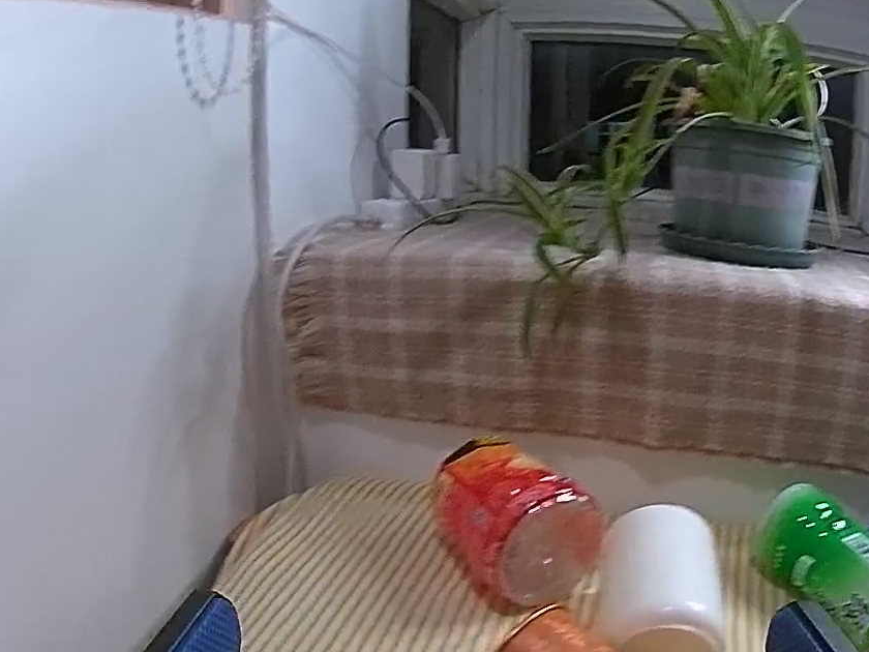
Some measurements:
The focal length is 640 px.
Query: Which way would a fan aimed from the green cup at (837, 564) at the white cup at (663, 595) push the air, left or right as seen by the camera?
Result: left
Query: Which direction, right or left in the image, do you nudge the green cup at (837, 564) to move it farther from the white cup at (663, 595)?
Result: right
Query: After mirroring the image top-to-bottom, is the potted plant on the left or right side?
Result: right
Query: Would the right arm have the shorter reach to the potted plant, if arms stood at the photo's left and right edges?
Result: yes
